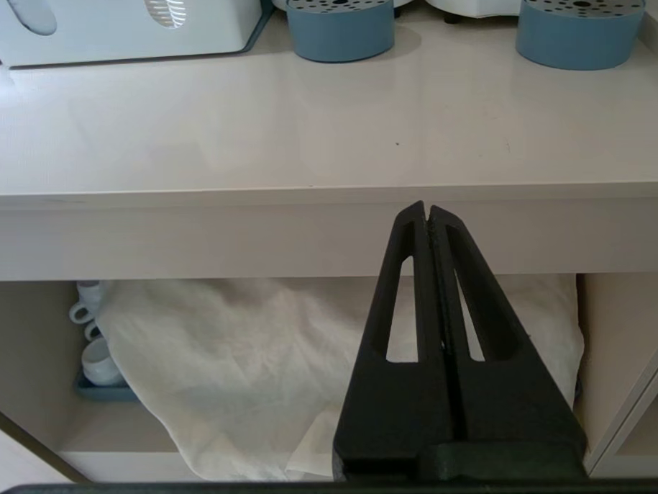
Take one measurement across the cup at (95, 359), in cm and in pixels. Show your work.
Actual size ≈ 7.3 cm
Opposite edges: (88, 343), (107, 385)
Size in the image = √((107 - 88)² + (385 - 343)²) = 46 px
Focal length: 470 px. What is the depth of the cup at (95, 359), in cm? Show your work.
Depth = focal length · actual size / size in the image = 470 · 7.3 / 46 = 74.6 cm
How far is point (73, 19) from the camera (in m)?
0.491
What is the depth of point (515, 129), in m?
0.383
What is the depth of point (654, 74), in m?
0.443
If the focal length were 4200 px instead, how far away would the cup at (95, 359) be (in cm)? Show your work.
Depth = focal length · actual size / size in the image = 4200 · 7.3 / 46 = 666.5 cm
